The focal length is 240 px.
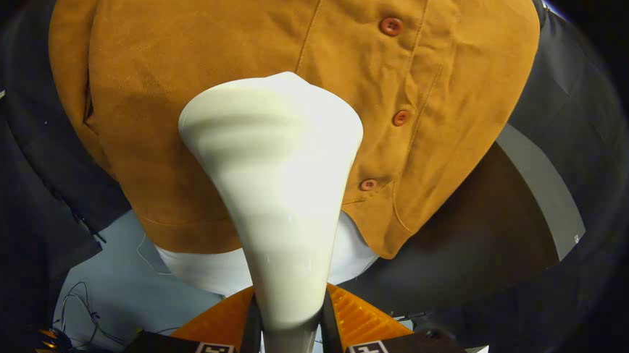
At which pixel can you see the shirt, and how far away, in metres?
[229,34], 0.101 metres

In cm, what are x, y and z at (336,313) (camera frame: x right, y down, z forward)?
(1.3, 7.7, 9.8)

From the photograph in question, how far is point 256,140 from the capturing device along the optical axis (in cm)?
10.8

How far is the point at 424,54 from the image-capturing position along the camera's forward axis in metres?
0.132

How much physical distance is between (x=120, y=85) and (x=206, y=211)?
0.137 metres

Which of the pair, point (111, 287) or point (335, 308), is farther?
point (111, 287)

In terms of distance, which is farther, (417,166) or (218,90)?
(417,166)

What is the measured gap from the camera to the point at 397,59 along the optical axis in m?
0.134

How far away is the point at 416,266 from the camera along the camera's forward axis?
28.8cm

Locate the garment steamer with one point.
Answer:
[276, 207]

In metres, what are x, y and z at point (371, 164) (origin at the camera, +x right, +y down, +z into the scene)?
(0.046, -0.011, 0.190)

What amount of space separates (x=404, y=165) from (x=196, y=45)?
0.639 ft

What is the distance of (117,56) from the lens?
0.082 m

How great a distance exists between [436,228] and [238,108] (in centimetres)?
27.8

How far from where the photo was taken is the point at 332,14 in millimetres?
105

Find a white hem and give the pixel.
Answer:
(207, 269)

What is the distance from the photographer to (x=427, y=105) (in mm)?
167

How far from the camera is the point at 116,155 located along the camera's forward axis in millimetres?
127

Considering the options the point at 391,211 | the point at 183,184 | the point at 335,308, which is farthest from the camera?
the point at 391,211
